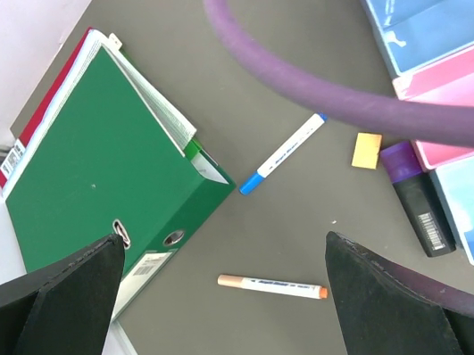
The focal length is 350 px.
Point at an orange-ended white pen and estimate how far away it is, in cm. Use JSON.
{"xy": [272, 286], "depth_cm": 37.7}
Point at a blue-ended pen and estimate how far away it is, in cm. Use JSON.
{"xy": [283, 153], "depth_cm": 37.7}
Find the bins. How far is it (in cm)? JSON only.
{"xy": [439, 27], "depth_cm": 30.9}
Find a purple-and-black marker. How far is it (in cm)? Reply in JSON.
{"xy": [417, 199], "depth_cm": 30.7}
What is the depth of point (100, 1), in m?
0.51
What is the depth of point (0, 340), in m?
0.07
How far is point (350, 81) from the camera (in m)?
0.35
